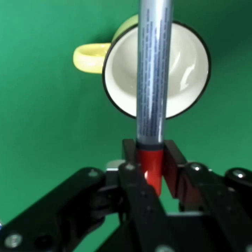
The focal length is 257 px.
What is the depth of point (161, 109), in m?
0.152
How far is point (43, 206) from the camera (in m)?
0.097
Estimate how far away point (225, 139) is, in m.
0.367
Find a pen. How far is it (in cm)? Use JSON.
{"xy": [152, 98], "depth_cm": 14.8}
